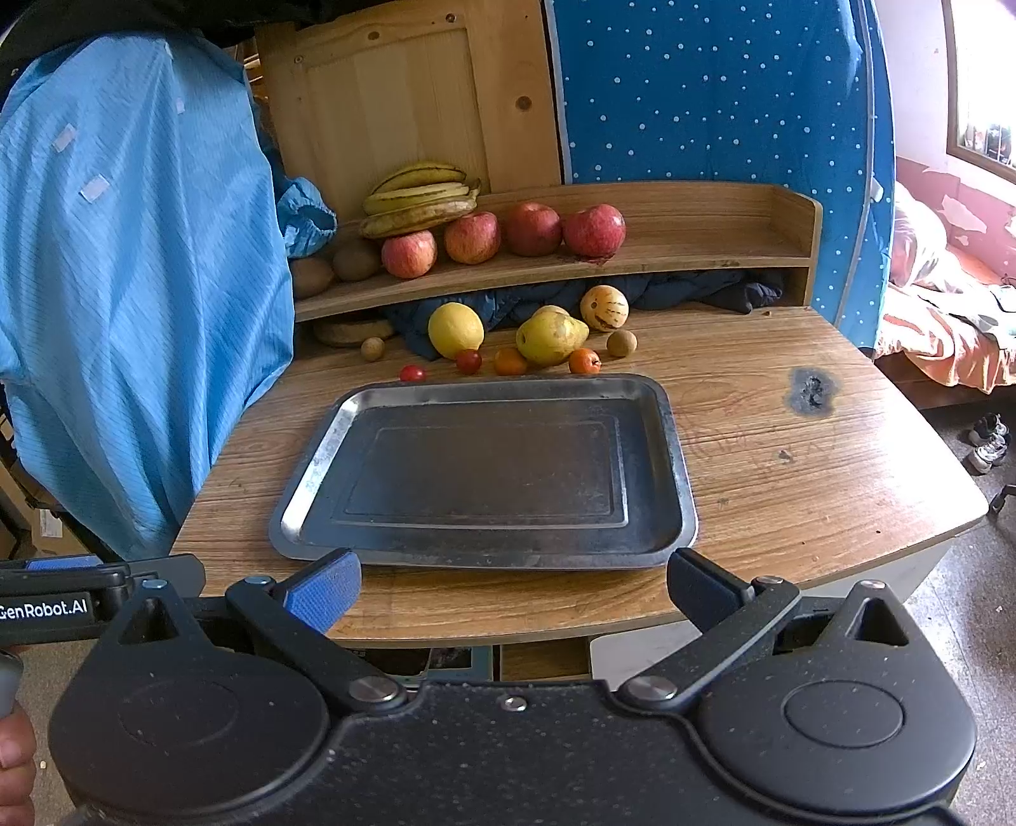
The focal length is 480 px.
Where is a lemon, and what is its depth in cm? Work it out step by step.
Pixel: (454, 329)
Endpoints: (430, 341), (479, 318)
Apparent size = √((479 − 430)² + (341 − 318)²) = 54 px
True size ≈ 5.5 cm
Depth = focal length × true size / apparent size = 480 × 5.5 / 54 = 48.9 cm
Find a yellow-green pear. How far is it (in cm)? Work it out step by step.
Pixel: (550, 338)
Endpoints: (526, 359), (572, 316)
Apparent size = √((572 − 526)² + (359 − 316)²) = 63 px
True size ≈ 5.8 cm
Depth = focal length × true size / apparent size = 480 × 5.8 / 63 = 44.2 cm
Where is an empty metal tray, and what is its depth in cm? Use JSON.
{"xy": [683, 482], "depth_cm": 30.8}
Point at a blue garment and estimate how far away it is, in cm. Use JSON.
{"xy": [127, 286], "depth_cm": 30.5}
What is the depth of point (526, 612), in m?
0.27
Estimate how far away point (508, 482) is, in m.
0.35
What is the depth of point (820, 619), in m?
0.07
